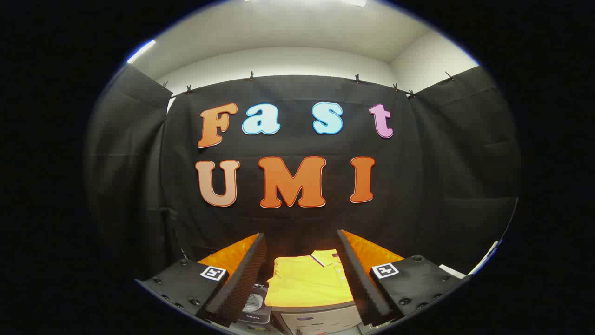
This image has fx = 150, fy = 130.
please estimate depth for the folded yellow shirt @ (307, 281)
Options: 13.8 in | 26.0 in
13.8 in
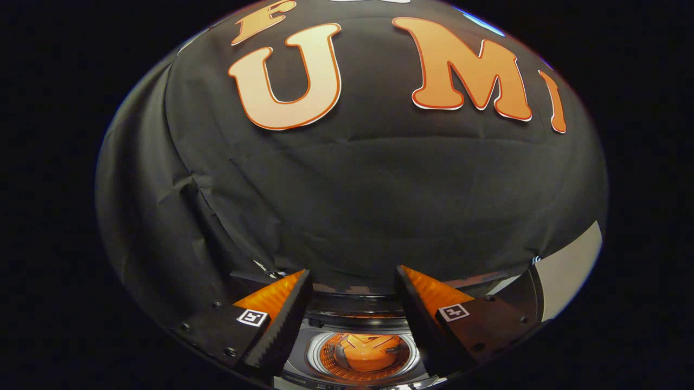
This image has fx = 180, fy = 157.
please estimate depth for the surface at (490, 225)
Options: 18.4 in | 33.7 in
18.4 in
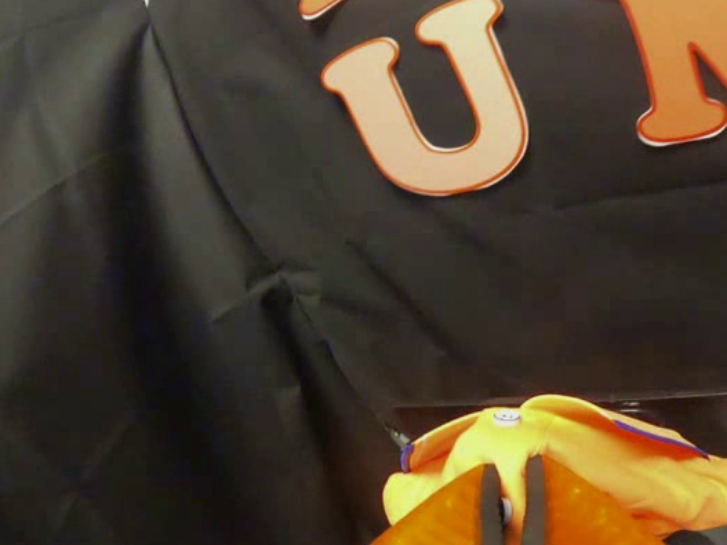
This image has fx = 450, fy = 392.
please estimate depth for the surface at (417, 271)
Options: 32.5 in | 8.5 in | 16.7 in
32.5 in
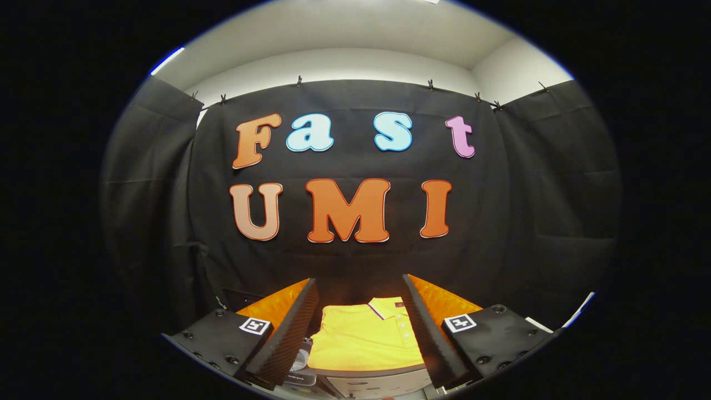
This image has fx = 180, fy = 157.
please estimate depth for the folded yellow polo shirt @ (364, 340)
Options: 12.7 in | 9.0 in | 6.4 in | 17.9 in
12.7 in
